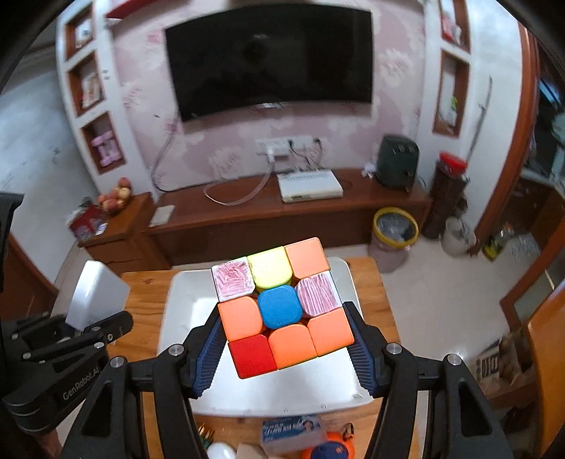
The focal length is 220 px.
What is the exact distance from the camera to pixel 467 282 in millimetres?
1069

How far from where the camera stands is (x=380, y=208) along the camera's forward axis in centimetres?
110.5

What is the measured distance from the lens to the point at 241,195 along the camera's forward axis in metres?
1.175

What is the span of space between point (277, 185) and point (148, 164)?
868 millimetres

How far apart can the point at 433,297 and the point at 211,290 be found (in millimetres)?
1207

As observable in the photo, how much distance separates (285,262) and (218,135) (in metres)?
1.262

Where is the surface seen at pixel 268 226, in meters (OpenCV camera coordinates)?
(-0.092, -0.125, 1.145)

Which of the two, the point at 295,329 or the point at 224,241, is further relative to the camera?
the point at 224,241

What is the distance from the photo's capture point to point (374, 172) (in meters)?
1.247

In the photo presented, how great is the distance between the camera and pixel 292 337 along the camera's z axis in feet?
0.286

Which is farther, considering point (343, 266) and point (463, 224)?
point (463, 224)

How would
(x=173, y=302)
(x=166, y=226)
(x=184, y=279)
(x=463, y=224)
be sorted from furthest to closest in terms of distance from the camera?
(x=463, y=224)
(x=166, y=226)
(x=184, y=279)
(x=173, y=302)

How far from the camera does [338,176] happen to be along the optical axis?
1.260 metres

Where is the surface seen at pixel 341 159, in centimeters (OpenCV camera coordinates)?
(35.5, -57.9, 128.7)

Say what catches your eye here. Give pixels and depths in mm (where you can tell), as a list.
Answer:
- adapter (96, 298)
- multicoloured puzzle cube (278, 307): 91 mm
- blue label (291, 432): 211 mm

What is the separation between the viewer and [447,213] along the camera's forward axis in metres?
1.129

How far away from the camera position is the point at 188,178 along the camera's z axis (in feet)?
4.183

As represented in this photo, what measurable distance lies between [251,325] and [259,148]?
127.8cm
